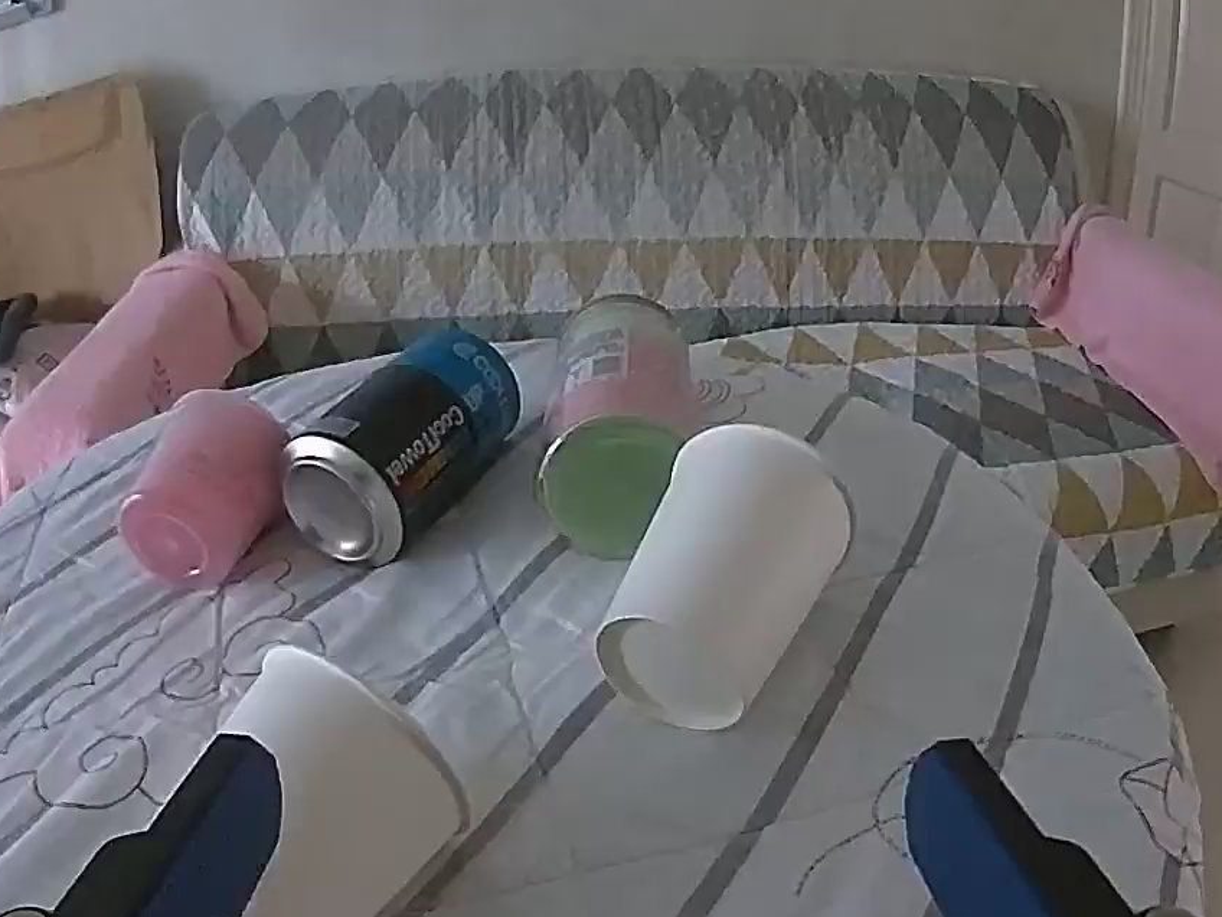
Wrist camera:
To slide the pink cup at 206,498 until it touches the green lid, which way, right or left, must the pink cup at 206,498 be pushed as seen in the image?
right
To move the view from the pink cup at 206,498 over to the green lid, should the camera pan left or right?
right
